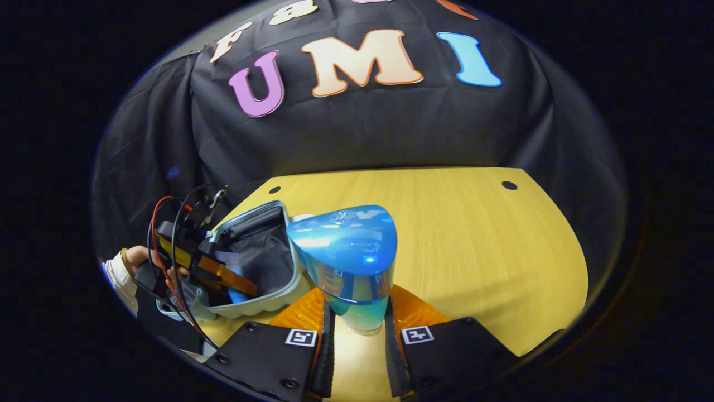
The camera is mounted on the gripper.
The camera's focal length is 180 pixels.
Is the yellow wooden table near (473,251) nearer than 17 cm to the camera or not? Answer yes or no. No.
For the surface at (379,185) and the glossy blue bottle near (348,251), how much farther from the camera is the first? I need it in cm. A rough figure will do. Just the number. 49
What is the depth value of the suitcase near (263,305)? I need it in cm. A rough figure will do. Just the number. 21
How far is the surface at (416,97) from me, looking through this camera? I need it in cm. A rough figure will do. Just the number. 46
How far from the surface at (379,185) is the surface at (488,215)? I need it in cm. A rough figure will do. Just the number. 34
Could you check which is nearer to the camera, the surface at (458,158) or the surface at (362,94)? surface at (362,94)
